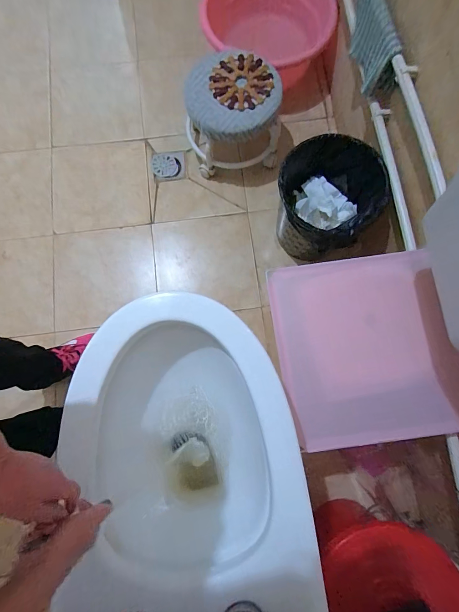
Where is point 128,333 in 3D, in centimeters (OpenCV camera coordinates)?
(-16.0, 4.4, 47.9)

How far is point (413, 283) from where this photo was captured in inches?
22.91

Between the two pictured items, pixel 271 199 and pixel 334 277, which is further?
pixel 271 199

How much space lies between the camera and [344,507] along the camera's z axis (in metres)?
0.762

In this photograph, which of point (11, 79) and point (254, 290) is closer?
point (254, 290)

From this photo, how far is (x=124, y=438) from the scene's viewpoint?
1.826ft

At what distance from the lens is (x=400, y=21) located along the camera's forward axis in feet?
2.001

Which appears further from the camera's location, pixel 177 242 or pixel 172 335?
pixel 177 242

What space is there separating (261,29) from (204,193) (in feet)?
2.074

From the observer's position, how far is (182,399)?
0.603 metres

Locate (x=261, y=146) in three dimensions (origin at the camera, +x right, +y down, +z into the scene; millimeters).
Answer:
(88, -434, 826)

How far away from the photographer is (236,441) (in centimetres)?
60.8

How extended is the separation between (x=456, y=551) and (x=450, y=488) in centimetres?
11.7

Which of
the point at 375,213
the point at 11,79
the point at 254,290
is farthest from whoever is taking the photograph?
the point at 11,79

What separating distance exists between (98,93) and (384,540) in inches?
56.78

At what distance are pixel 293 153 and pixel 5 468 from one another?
0.744 metres

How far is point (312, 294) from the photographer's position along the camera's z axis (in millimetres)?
595

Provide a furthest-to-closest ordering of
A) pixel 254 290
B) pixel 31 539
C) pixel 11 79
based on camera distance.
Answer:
pixel 11 79
pixel 254 290
pixel 31 539

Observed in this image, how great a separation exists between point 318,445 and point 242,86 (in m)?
0.853

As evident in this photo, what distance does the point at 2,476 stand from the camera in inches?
11.82

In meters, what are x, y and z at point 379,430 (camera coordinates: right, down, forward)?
(0.271, 0.227, 0.549)

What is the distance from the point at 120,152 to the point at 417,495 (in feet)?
4.167

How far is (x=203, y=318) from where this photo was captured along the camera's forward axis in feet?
1.587
